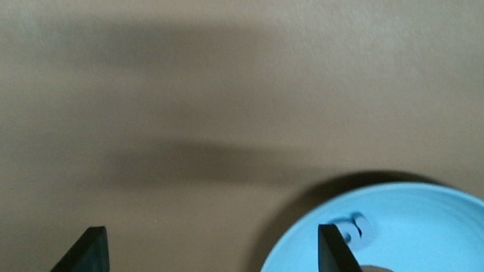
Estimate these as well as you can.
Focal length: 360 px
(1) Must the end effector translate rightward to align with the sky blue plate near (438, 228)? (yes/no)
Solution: yes
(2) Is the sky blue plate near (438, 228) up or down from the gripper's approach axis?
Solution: down
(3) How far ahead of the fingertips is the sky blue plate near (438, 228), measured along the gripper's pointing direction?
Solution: 73 millimeters
